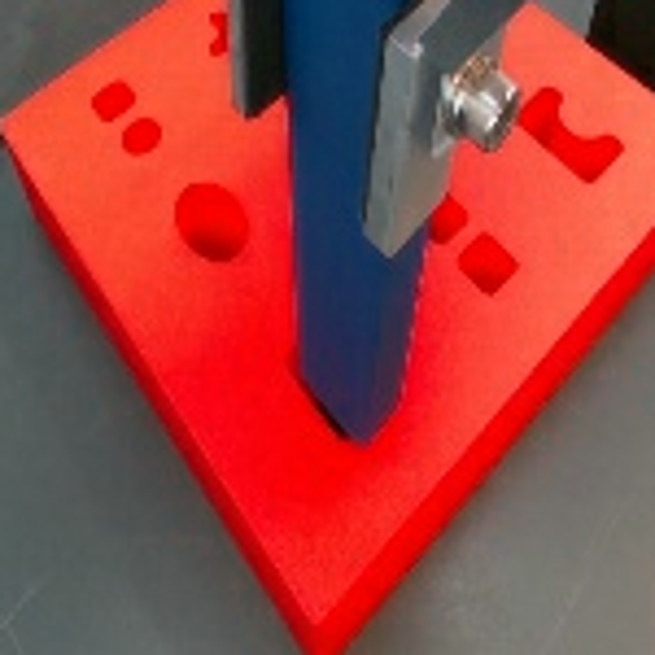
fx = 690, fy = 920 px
point (x=508, y=499) z-depth	28.3 cm
larger camera distance point (x=630, y=242) or point (x=478, y=124)	point (x=630, y=242)
less depth (point (x=644, y=207) vs point (x=325, y=473))	point (x=325, y=473)
sensor-to-point (x=652, y=635) distance	26.1 cm
camera range to point (x=141, y=351)	25.6 cm
